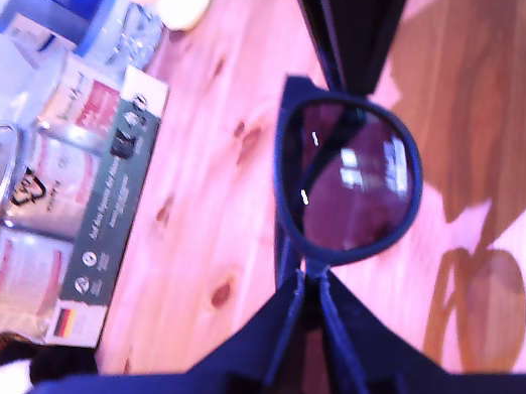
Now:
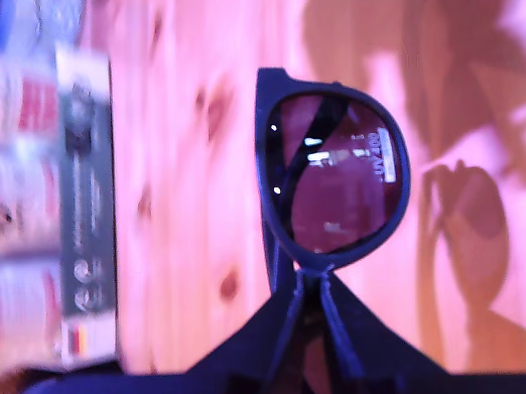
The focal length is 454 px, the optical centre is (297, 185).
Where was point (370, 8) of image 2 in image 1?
[399, 75]
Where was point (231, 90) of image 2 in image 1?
[268, 124]
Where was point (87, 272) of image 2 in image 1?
[93, 264]
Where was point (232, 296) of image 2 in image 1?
[222, 303]
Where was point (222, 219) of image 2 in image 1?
[231, 232]
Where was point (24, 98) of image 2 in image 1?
[90, 97]
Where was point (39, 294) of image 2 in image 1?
[46, 270]
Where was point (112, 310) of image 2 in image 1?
[105, 304]
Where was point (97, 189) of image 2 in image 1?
[126, 191]
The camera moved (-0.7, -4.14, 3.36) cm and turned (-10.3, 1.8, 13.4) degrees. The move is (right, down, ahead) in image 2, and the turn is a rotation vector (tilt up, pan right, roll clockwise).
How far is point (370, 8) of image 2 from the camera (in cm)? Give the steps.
Same point in image 1: (399, 75)
Lens distortion: small
With the camera's turn undone = (399, 75) rotated by (10.3, -1.8, -13.4) degrees = (351, -36)
Shift in y = -36 - 8 = -44 px
Pixels from centre = -36 - 185 = -221 px
Depth = (focal length · move down - pixels from centre · move ahead) / shift = (454 · (-4.14) - (-221) · 3.36) / (-44) = (-1879.56 - (-742.56)) / (-44) = -1137 / (-44) = 25.8 cm
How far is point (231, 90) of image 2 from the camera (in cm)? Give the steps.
Same point in image 1: (268, 124)
Lens distortion: small
With the camera's turn undone = (268, 124) rotated by (10.3, -1.8, -13.4) degrees = (229, 49)
Shift in y = 49 - 90 = -41 px
Pixels from centre = 49 - 185 = -136 px
Depth = (focal length · move down - pixels from centre · move ahead) / shift = (454 · (-4.14) - (-136) · 3.36) / (-41) = (-1879.56 - (-456.96)) / (-41) = -1422.6 / (-41) = 34.7 cm
